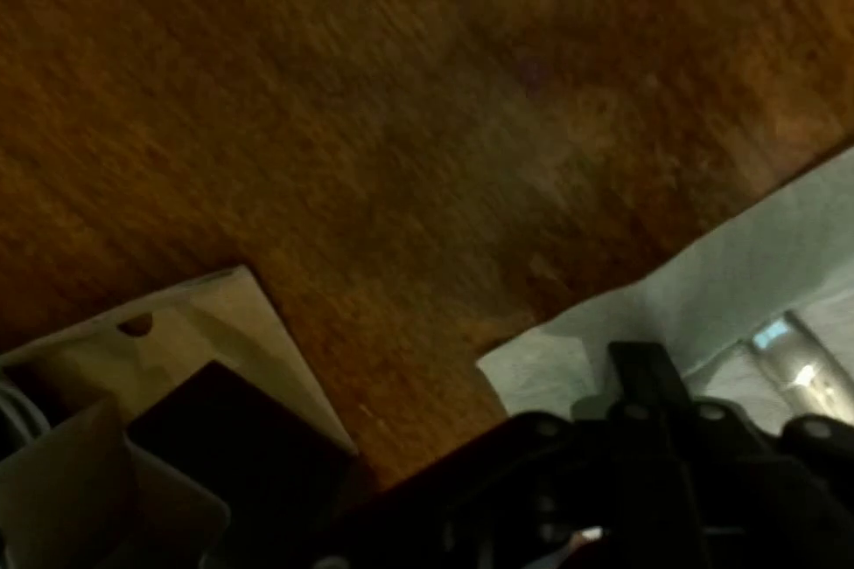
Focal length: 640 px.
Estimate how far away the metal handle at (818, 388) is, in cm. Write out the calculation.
Actual span ≈ 1.7 cm
Endpoints: (791, 411), (844, 368)
Span in the image = √((844 − 791)² + (411 − 368)²) = 68 px
Distance from the camera = focal length × actual span / span in the image = 640 × 1.7 / 68 = 16.0 cm
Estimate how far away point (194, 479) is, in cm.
15.5
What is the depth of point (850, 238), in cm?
15.7
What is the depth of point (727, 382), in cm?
17.4
